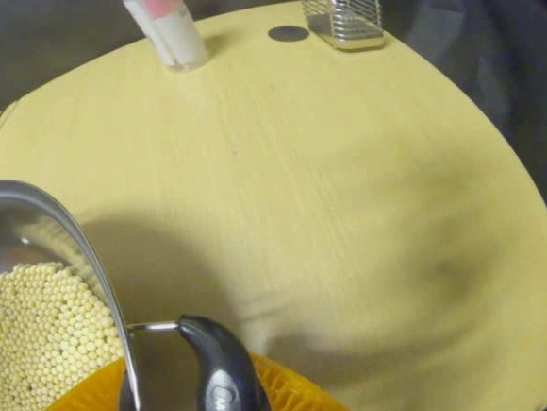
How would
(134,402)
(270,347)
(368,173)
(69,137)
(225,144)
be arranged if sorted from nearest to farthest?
1. (134,402)
2. (270,347)
3. (368,173)
4. (225,144)
5. (69,137)

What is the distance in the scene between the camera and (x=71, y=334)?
14.8cm

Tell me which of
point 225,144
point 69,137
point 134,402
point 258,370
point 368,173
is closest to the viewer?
point 134,402

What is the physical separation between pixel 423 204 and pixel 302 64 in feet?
0.718

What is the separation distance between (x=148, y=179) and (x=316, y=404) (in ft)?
0.794

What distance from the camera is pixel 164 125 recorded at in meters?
0.292

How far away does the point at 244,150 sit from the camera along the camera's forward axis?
0.855ft

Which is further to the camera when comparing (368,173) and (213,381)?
(368,173)

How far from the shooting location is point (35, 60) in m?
0.358

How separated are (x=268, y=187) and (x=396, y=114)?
154 millimetres

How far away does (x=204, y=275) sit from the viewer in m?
0.206

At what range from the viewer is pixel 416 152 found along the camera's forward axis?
242mm

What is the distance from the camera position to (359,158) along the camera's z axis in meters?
0.244

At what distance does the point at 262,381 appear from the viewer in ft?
0.342

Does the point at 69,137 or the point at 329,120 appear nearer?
the point at 329,120

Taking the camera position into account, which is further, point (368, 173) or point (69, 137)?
point (69, 137)

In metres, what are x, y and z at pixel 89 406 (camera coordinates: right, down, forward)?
(-0.057, 0.078, 0.067)

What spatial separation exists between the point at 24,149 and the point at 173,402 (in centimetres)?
41.9

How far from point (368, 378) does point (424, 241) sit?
0.112 metres

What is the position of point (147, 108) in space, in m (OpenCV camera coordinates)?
(-0.138, -0.132, 0.313)

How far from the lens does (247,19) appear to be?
403 millimetres

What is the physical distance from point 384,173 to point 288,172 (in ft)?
0.260

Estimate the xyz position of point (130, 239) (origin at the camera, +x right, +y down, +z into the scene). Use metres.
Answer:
(-0.117, 0.031, 0.227)
